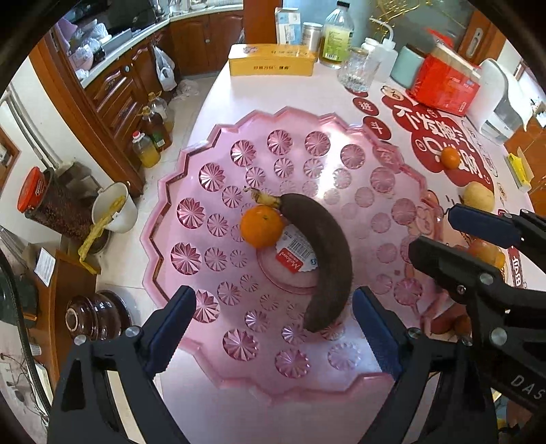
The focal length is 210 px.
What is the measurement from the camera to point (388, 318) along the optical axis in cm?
7.7

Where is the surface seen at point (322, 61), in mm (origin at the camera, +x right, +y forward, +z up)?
(128, 391, 428)

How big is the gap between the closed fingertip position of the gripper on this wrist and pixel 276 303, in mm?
64

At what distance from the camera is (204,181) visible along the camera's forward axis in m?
0.19

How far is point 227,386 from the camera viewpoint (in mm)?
106

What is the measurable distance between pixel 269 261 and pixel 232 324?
0.08 metres

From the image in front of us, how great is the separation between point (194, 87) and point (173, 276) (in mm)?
1939

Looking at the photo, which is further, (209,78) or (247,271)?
(209,78)

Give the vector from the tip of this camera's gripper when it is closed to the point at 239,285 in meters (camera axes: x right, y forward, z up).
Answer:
(-0.029, 0.055, -0.014)

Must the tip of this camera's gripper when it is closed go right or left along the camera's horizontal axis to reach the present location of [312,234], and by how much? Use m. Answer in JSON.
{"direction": "right", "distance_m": 0.038}

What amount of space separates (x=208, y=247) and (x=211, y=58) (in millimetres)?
2042

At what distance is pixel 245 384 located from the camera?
11.1 centimetres

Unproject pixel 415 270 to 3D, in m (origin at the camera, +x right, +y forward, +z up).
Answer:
(0.136, 0.163, -0.037)

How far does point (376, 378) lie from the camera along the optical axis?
0.359ft

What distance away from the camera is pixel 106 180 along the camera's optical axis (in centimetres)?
84.7

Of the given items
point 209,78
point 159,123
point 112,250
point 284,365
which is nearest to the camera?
point 284,365

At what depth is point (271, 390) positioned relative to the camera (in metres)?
0.11

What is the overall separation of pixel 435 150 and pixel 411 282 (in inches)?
12.50

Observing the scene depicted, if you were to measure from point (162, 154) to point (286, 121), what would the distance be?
1.27m

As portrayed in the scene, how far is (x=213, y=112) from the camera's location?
29.9 centimetres

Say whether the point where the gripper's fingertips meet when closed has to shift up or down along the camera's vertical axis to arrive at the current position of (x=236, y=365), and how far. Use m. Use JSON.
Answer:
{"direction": "down", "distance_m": 0.058}

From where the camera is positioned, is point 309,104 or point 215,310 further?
point 309,104

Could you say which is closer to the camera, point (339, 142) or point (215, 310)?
point (215, 310)

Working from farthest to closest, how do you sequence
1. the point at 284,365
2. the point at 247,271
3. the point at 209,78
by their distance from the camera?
the point at 209,78 > the point at 247,271 > the point at 284,365

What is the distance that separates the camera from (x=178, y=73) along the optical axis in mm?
1357

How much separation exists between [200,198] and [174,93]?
1.83 meters

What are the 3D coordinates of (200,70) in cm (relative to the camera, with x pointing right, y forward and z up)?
(-67.7, 146.9, 152.3)
